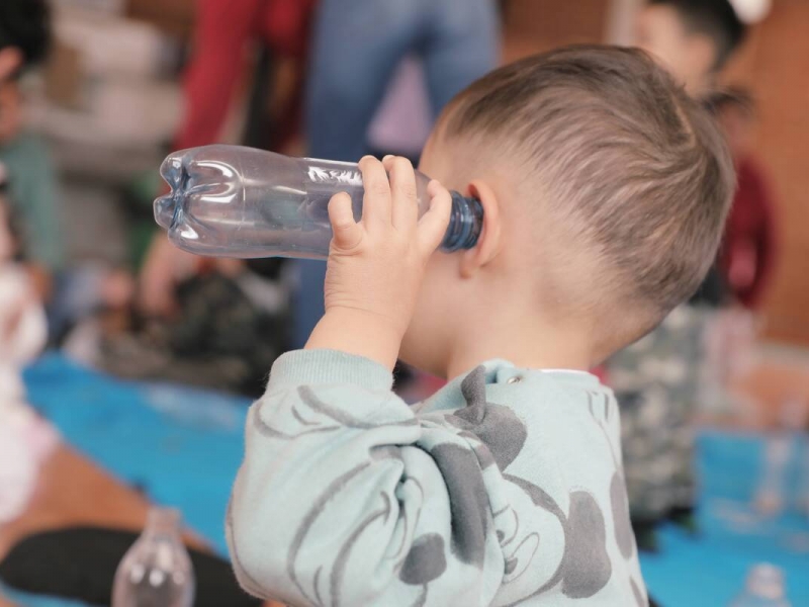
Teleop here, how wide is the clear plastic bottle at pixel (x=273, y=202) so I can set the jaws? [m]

0.054 m.

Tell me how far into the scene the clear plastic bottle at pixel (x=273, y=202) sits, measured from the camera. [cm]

82.1 cm.

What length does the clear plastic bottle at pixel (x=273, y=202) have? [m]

0.175 m.

